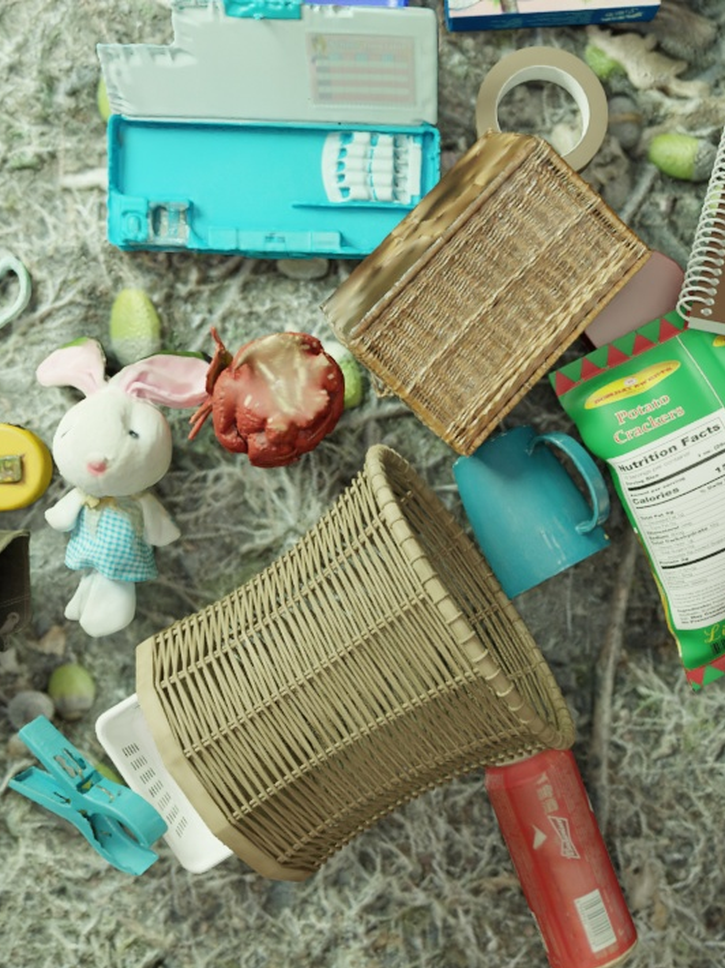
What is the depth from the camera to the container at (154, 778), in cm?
87.5
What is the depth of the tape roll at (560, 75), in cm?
89.4
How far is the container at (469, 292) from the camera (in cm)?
83.3
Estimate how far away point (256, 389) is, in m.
0.789
